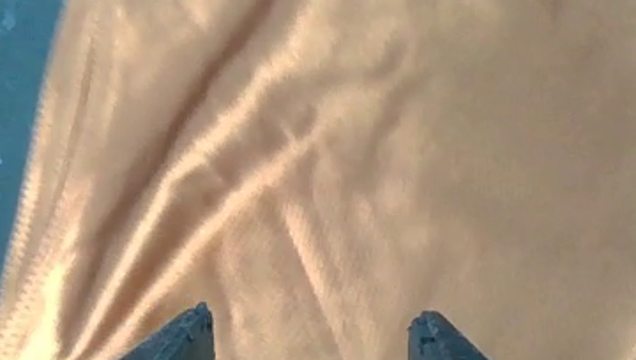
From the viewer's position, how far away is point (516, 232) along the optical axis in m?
0.233

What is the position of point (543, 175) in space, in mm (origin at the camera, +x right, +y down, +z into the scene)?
(67, -1, 227)

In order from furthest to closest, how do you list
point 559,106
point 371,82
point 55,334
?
point 55,334, point 371,82, point 559,106

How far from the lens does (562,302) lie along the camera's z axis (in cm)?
22.9

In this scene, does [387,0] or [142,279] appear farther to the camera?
[142,279]

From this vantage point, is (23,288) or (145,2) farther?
(23,288)

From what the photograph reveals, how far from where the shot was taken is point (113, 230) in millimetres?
304

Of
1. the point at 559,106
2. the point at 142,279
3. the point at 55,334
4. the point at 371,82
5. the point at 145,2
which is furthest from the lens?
the point at 55,334

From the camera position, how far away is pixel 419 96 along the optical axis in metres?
0.243

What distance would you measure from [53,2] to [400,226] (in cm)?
16.4

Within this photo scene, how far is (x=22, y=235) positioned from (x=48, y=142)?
45mm

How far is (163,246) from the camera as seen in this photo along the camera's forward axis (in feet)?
0.965

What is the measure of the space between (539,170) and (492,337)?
5.6cm

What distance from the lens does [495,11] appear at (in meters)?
0.231

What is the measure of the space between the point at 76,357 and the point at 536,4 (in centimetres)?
22.5

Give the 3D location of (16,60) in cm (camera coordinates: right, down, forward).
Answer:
(-12.2, -4.8, 31.8)

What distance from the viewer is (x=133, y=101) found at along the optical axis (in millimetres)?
289

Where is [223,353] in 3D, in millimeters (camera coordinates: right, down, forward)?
(-35, 66, 287)

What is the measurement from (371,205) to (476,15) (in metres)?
0.068

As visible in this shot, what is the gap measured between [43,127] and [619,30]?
216mm

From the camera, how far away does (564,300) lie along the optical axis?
0.228 m

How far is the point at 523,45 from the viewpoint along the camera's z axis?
22.8 centimetres

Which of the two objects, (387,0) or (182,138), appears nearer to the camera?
(387,0)
